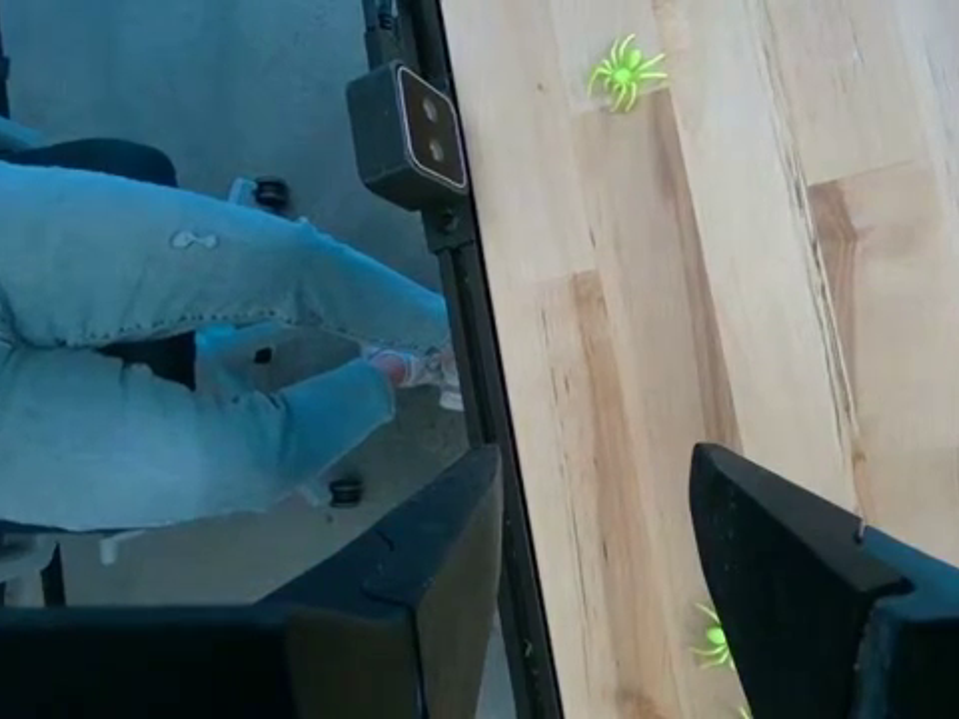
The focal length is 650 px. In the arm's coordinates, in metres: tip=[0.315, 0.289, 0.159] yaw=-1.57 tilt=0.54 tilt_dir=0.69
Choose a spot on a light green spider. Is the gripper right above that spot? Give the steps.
Light green spider: at (626, 68)
Where the gripper would land: (716, 423)
Gap right in the picture ≈ -0.035 m
Gap up in the picture ≈ 0.152 m
Picture right, in the arm's axes = (cos(yaw), sin(yaw)) = (cos(-1.57), sin(-1.57)) = (0.001, -1.000)
Picture up, in the arm's axes = (-sin(yaw), cos(yaw)) = (1.000, 0.001)
Move = gap right × picture right + gap up × picture up = -0.035 × (0.001, -1.000) + 0.152 × (1.000, 0.001) = (0.152, 0.035) m
Target = tip + move = (0.315, 0.289) + (0.152, 0.035) = (0.467, 0.324) m
Distance to move = √(0.152² + 0.035²) = 0.156 m
Lined up (within 0.02 m)? 0.156 ≥ 0.02, so no
